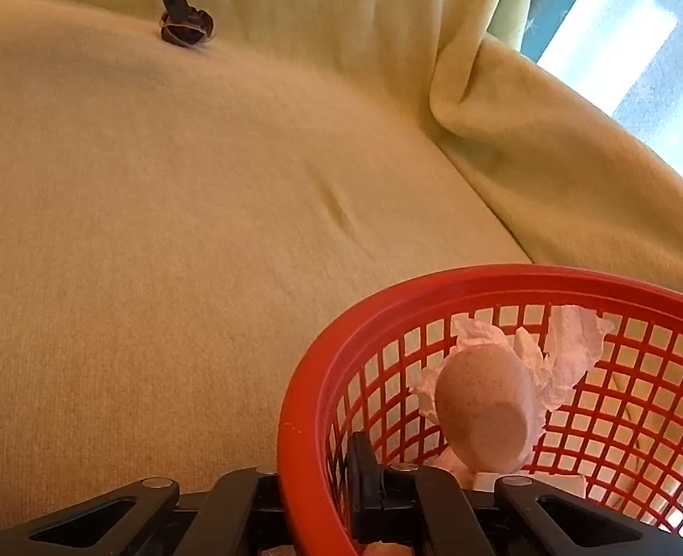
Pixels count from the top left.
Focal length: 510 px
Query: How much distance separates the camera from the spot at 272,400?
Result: approx. 22.4 centimetres
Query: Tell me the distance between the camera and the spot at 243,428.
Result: approx. 20.4 centimetres
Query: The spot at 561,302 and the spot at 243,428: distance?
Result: approx. 13.9 centimetres
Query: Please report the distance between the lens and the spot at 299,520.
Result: approx. 7.9 centimetres
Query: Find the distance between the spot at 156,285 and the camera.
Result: approx. 23.6 centimetres
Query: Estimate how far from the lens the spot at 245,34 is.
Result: approx. 58.8 centimetres
